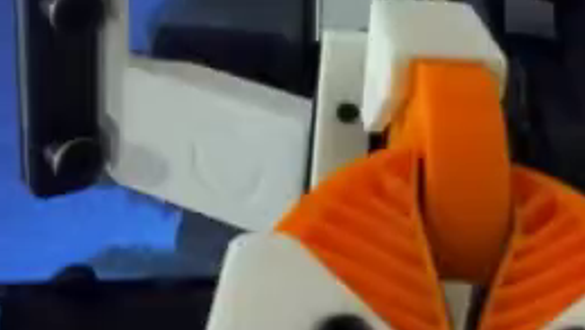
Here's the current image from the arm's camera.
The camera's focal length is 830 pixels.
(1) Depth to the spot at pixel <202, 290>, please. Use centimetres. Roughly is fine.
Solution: Roughly 185 cm.
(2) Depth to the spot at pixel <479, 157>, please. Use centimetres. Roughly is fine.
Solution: Roughly 18 cm.
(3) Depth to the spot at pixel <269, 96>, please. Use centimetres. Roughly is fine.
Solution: Roughly 33 cm.
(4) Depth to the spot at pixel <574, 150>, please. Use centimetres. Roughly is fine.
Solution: Roughly 42 cm.
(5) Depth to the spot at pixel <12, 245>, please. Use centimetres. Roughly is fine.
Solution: Roughly 241 cm.
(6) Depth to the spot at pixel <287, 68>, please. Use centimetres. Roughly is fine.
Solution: Roughly 37 cm.
